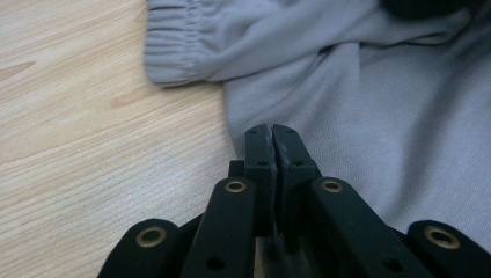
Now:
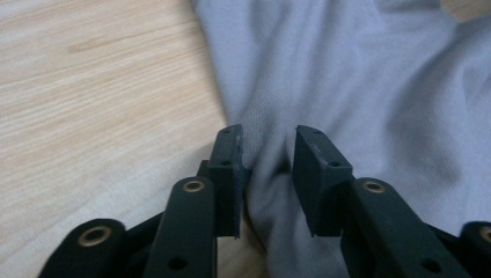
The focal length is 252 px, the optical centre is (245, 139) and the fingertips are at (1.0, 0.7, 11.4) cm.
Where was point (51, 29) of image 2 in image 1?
[94, 77]
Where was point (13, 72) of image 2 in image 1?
[59, 133]
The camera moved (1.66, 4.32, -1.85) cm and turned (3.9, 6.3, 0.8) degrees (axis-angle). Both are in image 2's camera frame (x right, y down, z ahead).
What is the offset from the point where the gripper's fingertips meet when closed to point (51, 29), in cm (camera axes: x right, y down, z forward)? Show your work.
Match in image 1: (94, 77)
Lens distortion: small
With the camera's turn undone = (94, 77) rotated by (-3.9, -6.3, -0.8) degrees = (55, 93)
Parallax in y = 93 - 29 = 64 px
Pixels from centre = 93 - 139 = -46 px
Depth = (focal length × move down - pixels from centre × move ahead) / parallax = (252 × 4.32 - (-46) × (-1.85)) / 64 = (1088.64 - 85.1) / 64 = 1003.54 / 64 = 15.7 cm
Right of the camera = (x - centre x) × depth / focal length = (51 - 245) × 15.7 / 252 = -12.1 cm
Down from the camera = (y - centre y) × depth / focal length = (29 - 139) × 15.7 / 252 = -6.9 cm
From the fingertips = (right, down, depth) - fingertips = (-12.1, -6.9, 15.7) - (1.0, 0.7, 11.4) = (-13.1, -7.6, 4.3) cm
Is that point where the fingertips would close? no
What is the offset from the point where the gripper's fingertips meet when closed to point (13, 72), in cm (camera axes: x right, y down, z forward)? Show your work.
Match in image 1: (59, 133)
Lens distortion: small
With the camera's turn undone = (59, 133) rotated by (-3.9, -6.3, -0.8) degrees = (12, 153)
Parallax in y = 153 - 72 = 81 px
Pixels from centre = 153 - 139 = 14 px
Depth = (focal length × move down - pixels from centre × move ahead) / parallax = (252 × 4.32 - 14 × (-1.85)) / 81 = (1088.64 - (-25.9)) / 81 = 1114.54 / 81 = 13.8 cm
Right of the camera = (x - centre x) × depth / focal length = (13 - 245) × 13.8 / 252 = -12.7 cm
Down from the camera = (y - centre y) × depth / focal length = (72 - 139) × 13.8 / 252 = -3.7 cm
From the fingertips = (right, down, depth) - fingertips = (-12.7, -3.7, 13.8) - (1.0, 0.7, 11.4) = (-13.7, -4.4, 2.4) cm
Is that point where the fingertips would close? no
